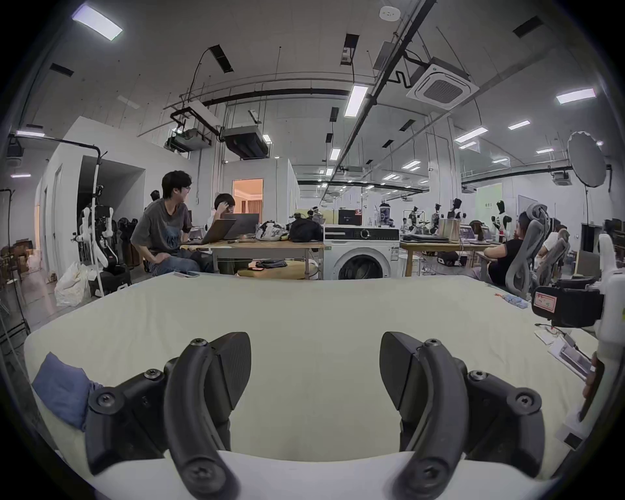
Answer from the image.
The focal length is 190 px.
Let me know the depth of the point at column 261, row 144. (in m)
5.02
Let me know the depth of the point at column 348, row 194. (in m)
8.09
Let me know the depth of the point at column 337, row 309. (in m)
0.65
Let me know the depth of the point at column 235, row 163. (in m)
5.66
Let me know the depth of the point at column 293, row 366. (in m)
0.35
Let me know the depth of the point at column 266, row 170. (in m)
5.82
